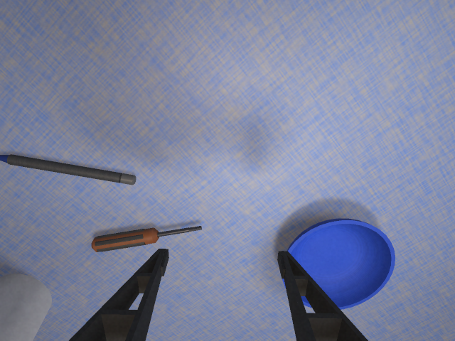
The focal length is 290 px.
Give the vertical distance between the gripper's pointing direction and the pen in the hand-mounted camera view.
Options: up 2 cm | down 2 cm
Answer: up 2 cm
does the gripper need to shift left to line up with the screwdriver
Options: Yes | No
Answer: Yes
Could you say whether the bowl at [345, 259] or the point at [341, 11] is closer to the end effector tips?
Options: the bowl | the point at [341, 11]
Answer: the bowl
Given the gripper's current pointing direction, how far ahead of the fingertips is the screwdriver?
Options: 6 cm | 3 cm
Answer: 6 cm
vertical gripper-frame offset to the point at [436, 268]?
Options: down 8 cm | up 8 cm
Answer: down 8 cm
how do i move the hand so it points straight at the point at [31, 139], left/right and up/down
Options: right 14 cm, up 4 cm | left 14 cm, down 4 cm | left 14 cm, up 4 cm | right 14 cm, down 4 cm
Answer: left 14 cm, up 4 cm
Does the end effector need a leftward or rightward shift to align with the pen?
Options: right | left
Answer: left
